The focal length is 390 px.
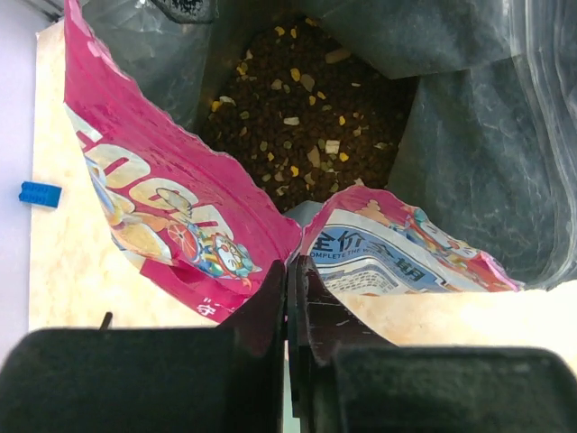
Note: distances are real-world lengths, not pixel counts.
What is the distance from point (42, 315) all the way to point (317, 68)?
521mm

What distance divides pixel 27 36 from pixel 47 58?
2.41 inches

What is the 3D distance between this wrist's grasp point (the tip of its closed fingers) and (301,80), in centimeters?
21.7

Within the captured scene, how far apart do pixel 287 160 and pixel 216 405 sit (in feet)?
0.992

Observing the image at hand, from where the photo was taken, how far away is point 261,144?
0.330 metres

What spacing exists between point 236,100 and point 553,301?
0.313 m

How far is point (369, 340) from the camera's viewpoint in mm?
79

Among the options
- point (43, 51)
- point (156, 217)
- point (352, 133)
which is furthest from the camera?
point (43, 51)

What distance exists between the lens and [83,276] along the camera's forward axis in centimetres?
54.1

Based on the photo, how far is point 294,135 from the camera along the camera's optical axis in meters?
0.324

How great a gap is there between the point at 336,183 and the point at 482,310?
0.171m

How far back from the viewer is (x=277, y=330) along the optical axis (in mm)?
83

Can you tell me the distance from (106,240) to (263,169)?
0.313 meters

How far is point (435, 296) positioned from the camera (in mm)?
353

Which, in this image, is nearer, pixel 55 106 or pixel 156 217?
pixel 156 217

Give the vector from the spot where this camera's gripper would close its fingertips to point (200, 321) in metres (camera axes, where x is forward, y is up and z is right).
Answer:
(0.302, -0.102, -0.104)

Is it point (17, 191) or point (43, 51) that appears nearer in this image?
point (17, 191)

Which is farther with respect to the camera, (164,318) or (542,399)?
(164,318)

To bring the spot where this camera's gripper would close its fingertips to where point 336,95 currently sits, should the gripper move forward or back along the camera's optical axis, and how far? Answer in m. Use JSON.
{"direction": "forward", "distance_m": 0.168}

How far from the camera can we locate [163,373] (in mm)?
32

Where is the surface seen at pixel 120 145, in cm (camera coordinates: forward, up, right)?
(12.6, 2.3, -5.4)

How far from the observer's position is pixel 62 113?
2.024 ft

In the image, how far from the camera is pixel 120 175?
133 mm

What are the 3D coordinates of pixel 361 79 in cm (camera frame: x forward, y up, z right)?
(31.3, 11.0, 5.9)

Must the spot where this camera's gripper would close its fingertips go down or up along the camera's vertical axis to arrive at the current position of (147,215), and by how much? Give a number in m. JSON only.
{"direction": "up", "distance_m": 0.020}

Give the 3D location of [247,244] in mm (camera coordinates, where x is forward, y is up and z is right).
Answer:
(145, -11, -15)

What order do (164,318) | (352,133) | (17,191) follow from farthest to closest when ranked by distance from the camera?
(17,191) > (164,318) > (352,133)
